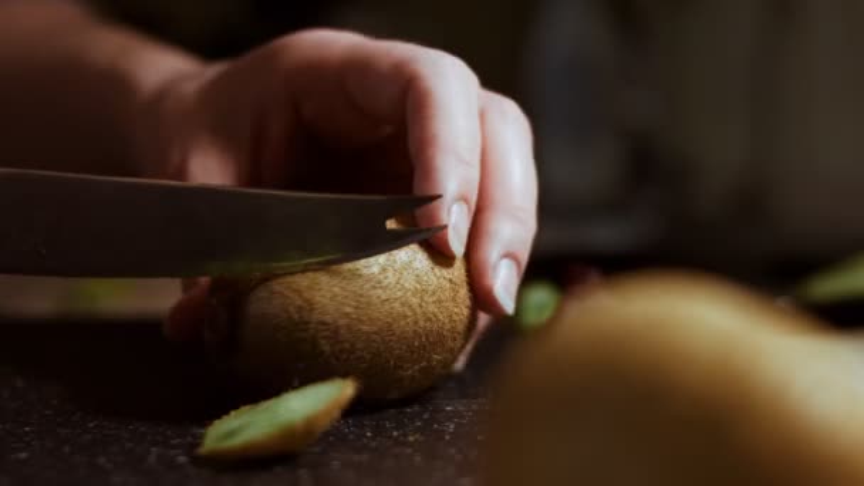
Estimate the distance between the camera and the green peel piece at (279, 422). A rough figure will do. I'd estimate 34 cm.
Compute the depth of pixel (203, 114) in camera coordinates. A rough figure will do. 48 cm.
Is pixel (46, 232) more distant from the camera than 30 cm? Yes
